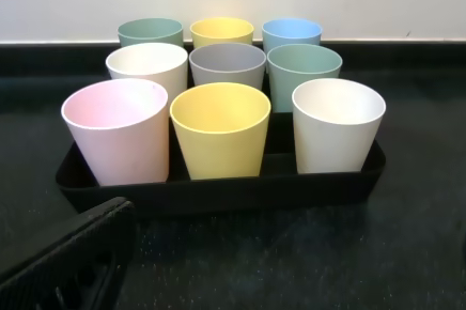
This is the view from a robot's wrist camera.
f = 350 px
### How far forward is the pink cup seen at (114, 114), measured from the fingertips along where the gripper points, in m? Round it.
0.18 m.

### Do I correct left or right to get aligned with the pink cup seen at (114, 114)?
Left.

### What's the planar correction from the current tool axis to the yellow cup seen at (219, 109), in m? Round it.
0.07 m left, 0.05 m down.

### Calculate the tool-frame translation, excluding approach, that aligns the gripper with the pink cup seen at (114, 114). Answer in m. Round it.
0.15 m left, 0.05 m down.

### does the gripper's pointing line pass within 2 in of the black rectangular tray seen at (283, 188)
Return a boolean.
False

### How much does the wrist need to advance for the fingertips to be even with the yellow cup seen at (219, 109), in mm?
200 mm.

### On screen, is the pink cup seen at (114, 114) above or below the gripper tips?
Above.

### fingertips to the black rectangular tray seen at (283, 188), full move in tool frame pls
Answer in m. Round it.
0.01 m left, 0.10 m down, 0.15 m forward.

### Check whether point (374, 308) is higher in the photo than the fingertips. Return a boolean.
False.

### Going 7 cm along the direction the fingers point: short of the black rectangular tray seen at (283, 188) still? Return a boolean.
True

